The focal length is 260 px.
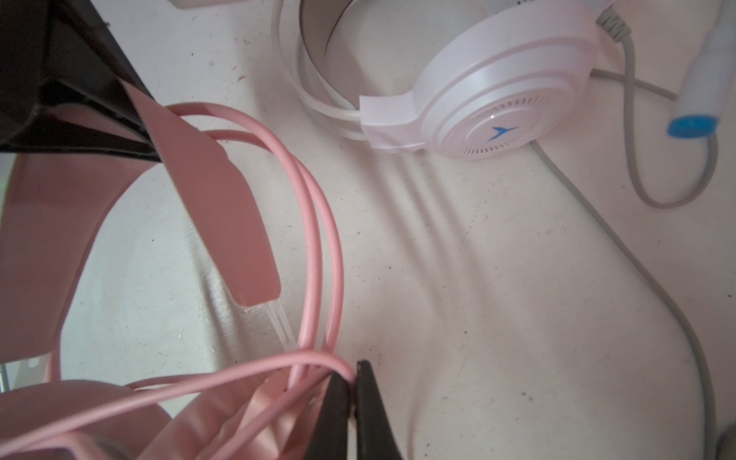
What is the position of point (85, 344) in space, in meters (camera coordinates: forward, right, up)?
(0.227, -0.236, -0.095)

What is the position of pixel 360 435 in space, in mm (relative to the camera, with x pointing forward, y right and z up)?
(62, 2, -47)

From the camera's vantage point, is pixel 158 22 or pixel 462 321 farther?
pixel 158 22

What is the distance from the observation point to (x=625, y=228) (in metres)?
0.189

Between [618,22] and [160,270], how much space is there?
360 mm

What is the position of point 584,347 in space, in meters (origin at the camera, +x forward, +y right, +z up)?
(0.182, 0.164, -0.079)

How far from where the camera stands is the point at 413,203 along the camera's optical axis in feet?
0.684

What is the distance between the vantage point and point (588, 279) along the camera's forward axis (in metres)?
0.187

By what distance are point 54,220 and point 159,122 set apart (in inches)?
3.44

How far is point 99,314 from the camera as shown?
229 mm

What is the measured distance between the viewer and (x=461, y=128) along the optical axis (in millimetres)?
148

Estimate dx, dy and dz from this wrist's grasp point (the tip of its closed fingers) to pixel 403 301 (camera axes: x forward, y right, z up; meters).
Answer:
(0.106, 0.040, -0.002)

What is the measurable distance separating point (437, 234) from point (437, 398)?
11.3cm

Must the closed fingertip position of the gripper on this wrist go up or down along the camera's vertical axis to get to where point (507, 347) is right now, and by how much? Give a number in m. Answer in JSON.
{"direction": "down", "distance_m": 0.031}

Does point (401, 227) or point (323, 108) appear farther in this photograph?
point (401, 227)

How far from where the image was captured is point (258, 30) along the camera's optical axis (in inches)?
9.67

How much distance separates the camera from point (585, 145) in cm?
19.9

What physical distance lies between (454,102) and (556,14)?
49 mm

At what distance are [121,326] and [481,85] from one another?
0.317 metres

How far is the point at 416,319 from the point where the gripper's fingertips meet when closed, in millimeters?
115

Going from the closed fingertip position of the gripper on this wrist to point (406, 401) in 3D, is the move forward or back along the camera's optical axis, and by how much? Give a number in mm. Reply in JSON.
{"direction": "forward", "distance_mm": 97}

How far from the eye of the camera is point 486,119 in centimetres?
14.3

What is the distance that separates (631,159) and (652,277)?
3.24 inches

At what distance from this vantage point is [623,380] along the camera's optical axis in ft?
0.581

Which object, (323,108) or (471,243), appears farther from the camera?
(471,243)
